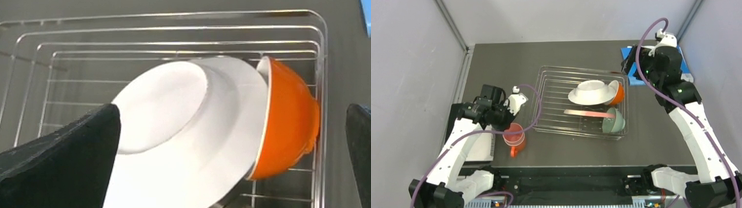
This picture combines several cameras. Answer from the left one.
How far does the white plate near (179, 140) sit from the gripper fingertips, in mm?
179
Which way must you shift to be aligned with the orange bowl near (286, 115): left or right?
right
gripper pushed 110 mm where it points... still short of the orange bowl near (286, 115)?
no
